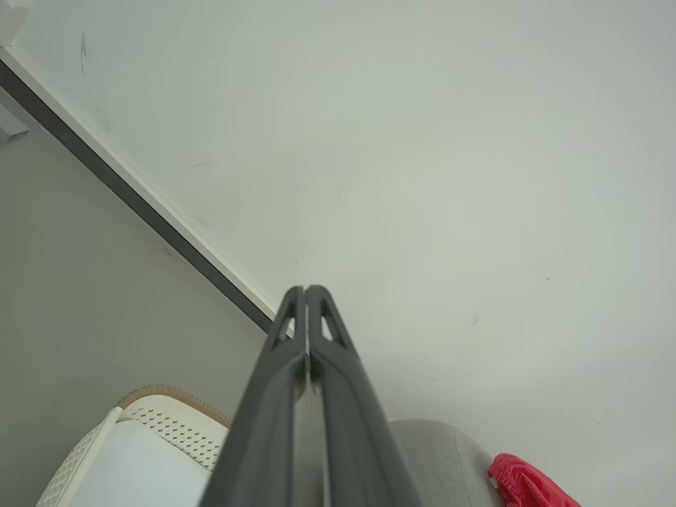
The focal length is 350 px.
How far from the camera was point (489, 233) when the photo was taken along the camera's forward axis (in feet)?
2.277

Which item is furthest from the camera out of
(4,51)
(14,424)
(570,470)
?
(570,470)

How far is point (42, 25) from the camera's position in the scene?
0.517 m

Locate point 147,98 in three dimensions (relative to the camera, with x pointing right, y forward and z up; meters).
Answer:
(-0.337, 0.578, 0.277)

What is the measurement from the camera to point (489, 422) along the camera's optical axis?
3.229 ft

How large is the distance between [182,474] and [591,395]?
97.3 centimetres

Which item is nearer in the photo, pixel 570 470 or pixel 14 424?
pixel 14 424

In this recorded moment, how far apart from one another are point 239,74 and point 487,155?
0.442 meters

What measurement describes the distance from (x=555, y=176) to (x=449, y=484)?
55.3cm

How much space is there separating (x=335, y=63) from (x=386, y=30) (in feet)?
0.284

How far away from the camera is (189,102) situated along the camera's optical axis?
0.581 meters

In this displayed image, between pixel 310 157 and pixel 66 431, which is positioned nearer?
pixel 66 431

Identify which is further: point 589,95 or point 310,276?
point 310,276

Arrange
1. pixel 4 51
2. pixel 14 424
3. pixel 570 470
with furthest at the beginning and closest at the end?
pixel 570 470 → pixel 4 51 → pixel 14 424

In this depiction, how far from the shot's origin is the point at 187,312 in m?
0.672

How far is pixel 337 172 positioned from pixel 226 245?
0.289 m

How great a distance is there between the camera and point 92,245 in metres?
0.564

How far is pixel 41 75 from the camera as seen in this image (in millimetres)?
555

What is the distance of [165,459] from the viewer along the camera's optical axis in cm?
42.2

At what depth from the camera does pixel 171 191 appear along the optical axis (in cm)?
66.6

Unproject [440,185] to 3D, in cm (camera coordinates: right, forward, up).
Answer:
(18.4, 64.9, 12.3)

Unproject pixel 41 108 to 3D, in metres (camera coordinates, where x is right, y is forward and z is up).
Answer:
(-0.550, 0.573, 0.274)

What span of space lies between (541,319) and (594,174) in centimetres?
32.4
